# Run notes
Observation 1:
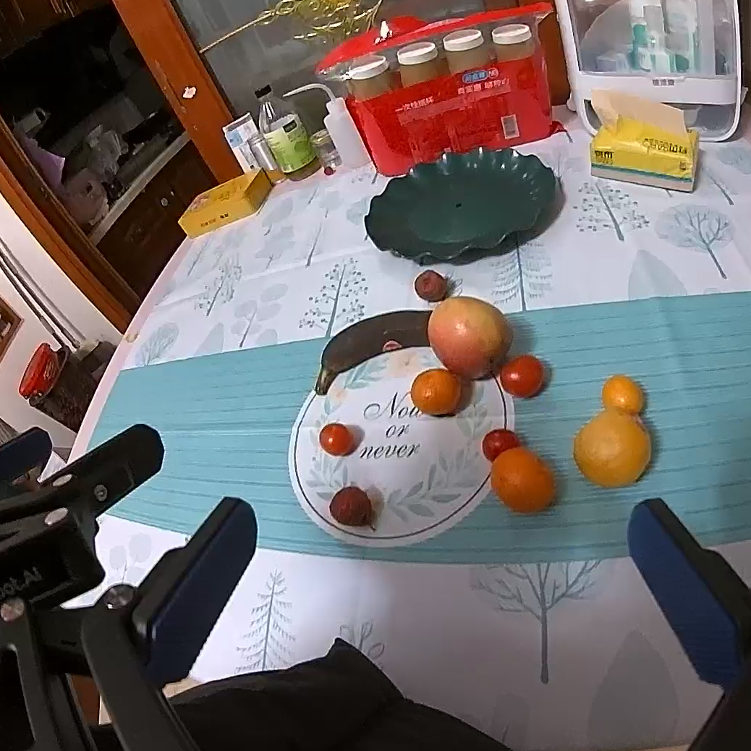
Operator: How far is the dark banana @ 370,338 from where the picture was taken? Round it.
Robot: The depth is 41 centimeters.
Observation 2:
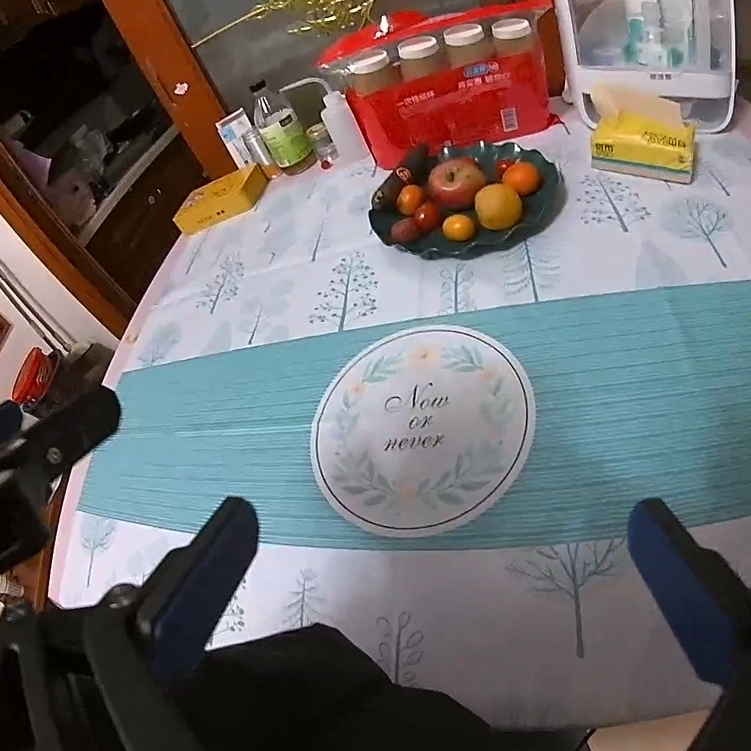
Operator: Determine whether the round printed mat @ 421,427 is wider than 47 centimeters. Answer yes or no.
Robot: no
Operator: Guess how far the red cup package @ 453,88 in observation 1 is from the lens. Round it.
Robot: About 51 centimeters from the camera.
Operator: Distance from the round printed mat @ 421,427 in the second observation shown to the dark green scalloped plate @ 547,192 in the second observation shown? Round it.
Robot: They're about 31 centimeters apart.
